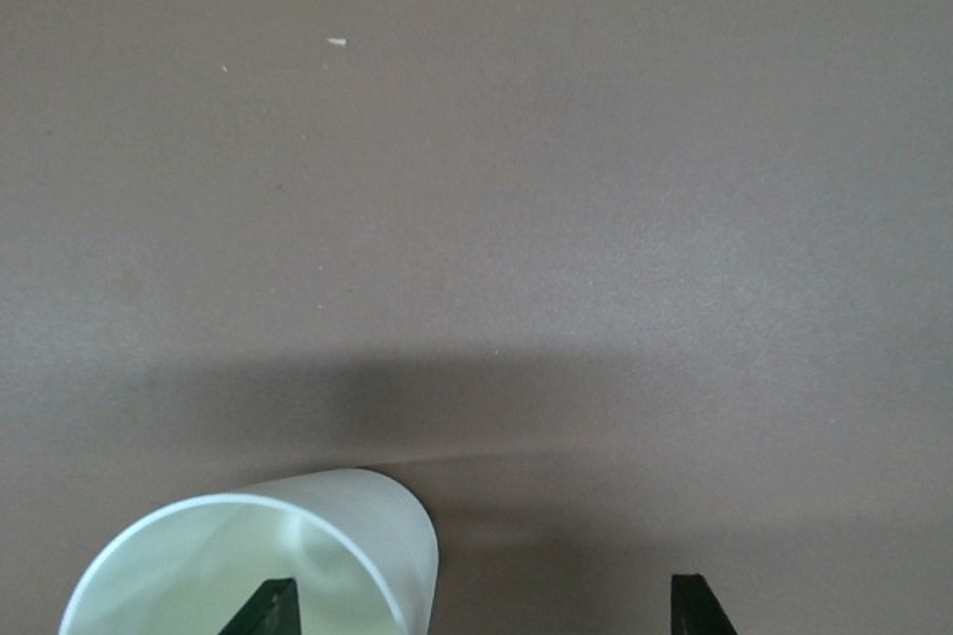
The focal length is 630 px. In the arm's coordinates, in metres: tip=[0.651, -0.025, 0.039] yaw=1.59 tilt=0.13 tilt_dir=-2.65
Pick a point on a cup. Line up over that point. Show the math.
Cup: at (343, 531)
Going straight down, the gripper lands at: (499, 538)
Error right in the picture ≈ -0.026 m
Error up in the picture ≈ 0.023 m
Picture right, in the arm's axes = (cos(yaw), sin(yaw)) = (cos(1.59), sin(1.59)) = (-0.019, 1.000)
Picture up, in the arm's axes = (-sin(yaw), cos(yaw)) = (-1.000, -0.019)
Move = error right × picture right + error up × picture up = -0.026 × (-0.019, 1.000) + 0.023 × (-1.000, -0.019) = (-0.023, -0.026) m
Target = tip + move = (0.651, -0.025) + (-0.023, -0.026) = (0.628, -0.051) m
Distance to move = √((-0.023)² + (-0.026)²) = 0.035 m
Lined up before the move (within 0.02 m)? 0.035 ≥ 0.02, so no
